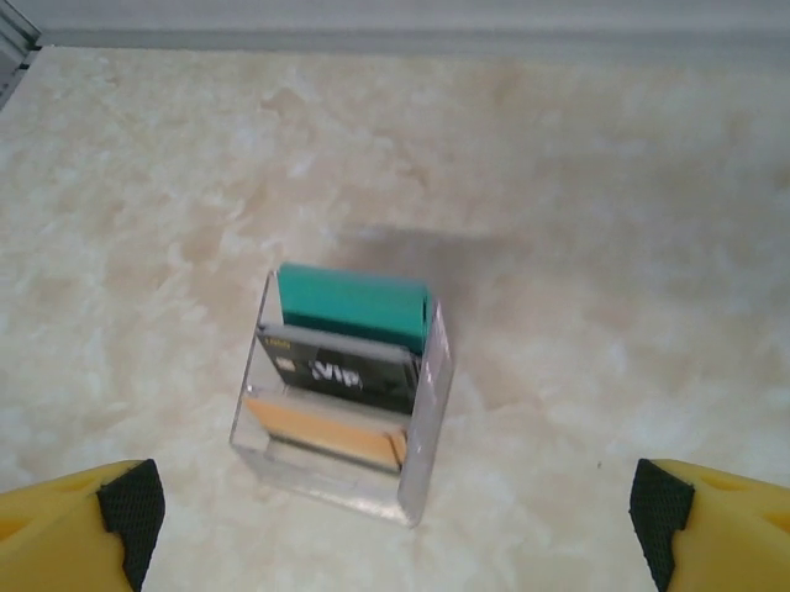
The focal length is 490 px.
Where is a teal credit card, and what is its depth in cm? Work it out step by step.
Position in the image: (383, 308)
Edges: (279, 285), (430, 321)
Apparent span = √((430 − 279)² + (321 − 285)²) = 155 px
Real span ≈ 8.7 cm
Distance from the camera = focal length × real span ÷ apparent span = 490 × 8.7 ÷ 155 = 27.5 cm
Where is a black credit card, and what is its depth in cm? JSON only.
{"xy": [352, 369], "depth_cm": 25.5}
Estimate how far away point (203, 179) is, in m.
0.413
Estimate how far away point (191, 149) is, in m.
0.431
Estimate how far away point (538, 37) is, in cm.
37.1
